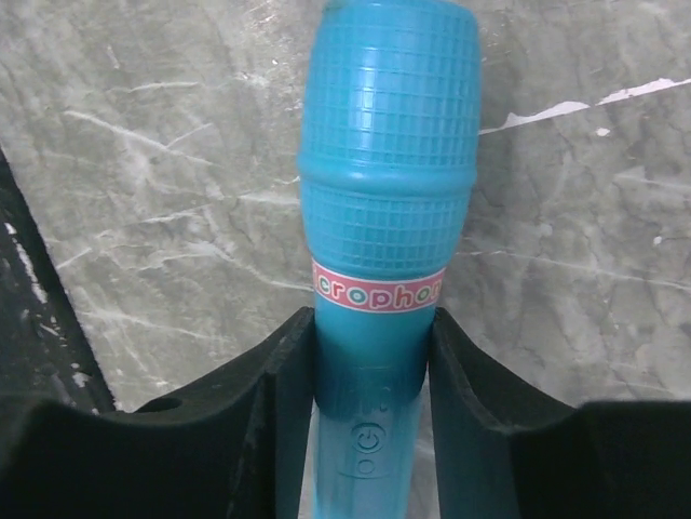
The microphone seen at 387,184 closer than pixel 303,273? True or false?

True

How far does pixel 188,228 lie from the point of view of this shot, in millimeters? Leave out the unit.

166

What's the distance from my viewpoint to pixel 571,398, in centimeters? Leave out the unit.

15.0

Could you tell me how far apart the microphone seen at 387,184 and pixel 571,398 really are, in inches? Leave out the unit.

4.2

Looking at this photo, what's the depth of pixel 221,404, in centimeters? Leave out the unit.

7.1

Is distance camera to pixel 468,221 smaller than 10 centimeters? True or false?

False

